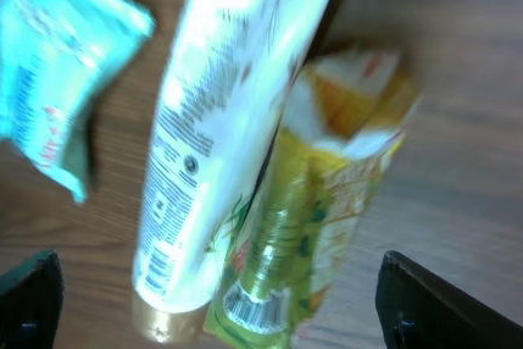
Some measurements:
[request] Please report the left/right offset of the teal packet at [71, 31] from the gripper. [cm] Round it.
[reply] 7 cm to the left
[request] Would the teal packet at [71, 31] remain out ahead of the end effector after it moves 28 cm forward? Return a boolean.
[reply] false
[request] What's the vertical misalignment between the gripper heading and the teal packet at [71, 31], seen in the wrist cam? [cm] Round it.
[reply] 3 cm up
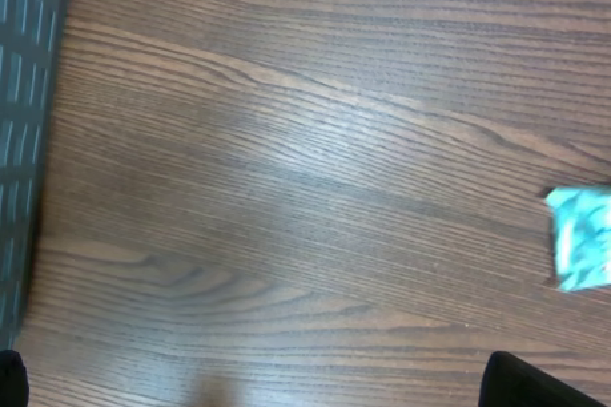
[request] Please report the left/right offset of the green packet at [610, 220] from the gripper. [cm] Round it.
[reply] 29 cm to the right
[request] Would the green packet at [610, 220] remain out ahead of the end effector after it moves 30 cm forward? Return a boolean.
[reply] false
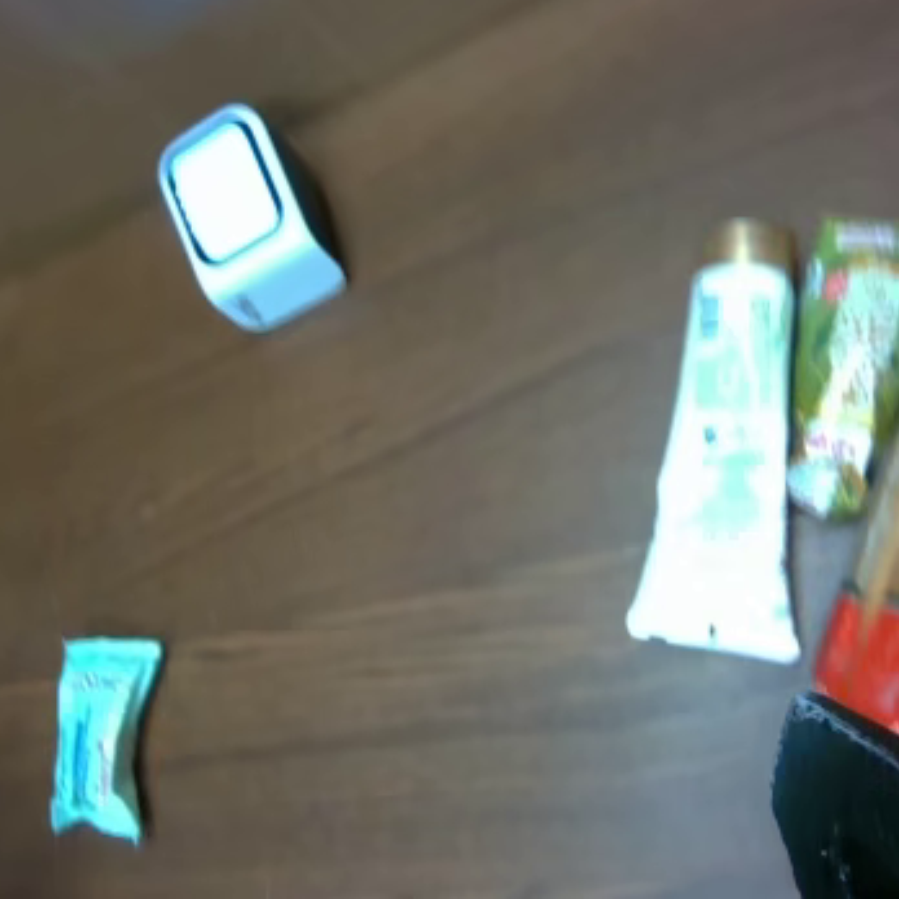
[request] Please report the left/right offset of the green packet at [874, 280] from the gripper. [cm] Round it.
[reply] 23 cm to the right
[request] Would the green packet at [874, 280] remain out ahead of the end effector after it moves 50 cm forward? Return a boolean.
[reply] false
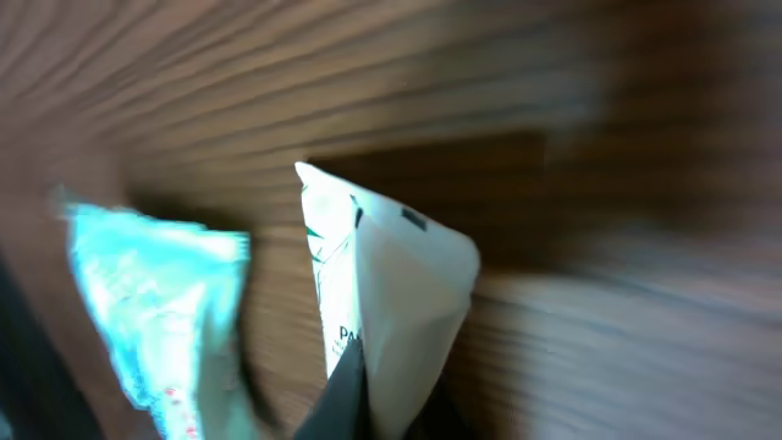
[request] Please report the left/right offset of the teal packet at [159, 269] from the gripper. [cm] Round it.
[reply] 8 cm to the left
[request] Would the teal packet at [159, 269] remain out ahead of the end effector after it moves 3.5 cm forward? Return a boolean.
[reply] true
